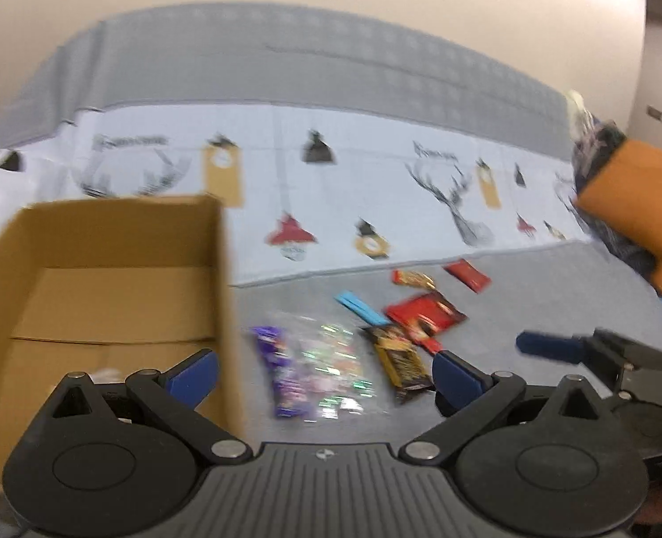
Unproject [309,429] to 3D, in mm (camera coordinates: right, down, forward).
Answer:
(-20, 153, 292)

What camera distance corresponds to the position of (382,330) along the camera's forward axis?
1.333ft

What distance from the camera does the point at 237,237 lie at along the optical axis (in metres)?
0.48

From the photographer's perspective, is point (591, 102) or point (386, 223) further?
point (591, 102)

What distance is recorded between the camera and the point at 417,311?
459mm

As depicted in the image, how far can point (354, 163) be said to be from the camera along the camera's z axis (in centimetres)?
58.3

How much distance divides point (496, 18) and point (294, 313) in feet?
3.39

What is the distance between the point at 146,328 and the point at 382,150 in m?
0.52

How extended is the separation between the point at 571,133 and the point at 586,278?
2.060 ft

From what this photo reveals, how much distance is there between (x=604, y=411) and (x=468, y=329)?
16.16 inches

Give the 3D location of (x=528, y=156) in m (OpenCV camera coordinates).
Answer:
(0.582, -0.337, 0.816)

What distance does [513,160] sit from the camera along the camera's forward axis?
78.7 centimetres

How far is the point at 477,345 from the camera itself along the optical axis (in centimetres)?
42.1

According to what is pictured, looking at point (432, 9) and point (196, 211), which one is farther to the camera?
point (432, 9)

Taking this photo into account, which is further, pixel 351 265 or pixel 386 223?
pixel 386 223

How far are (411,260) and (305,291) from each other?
0.21m

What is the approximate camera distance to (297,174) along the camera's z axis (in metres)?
0.54

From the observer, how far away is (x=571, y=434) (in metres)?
0.05

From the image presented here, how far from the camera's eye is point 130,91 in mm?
431

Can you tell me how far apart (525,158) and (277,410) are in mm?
922

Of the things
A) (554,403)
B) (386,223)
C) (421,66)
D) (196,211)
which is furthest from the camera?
(421,66)

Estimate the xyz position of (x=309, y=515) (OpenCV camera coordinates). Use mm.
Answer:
(-4, 40, 43)

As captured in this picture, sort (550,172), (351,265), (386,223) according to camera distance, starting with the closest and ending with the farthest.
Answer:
1. (351,265)
2. (386,223)
3. (550,172)
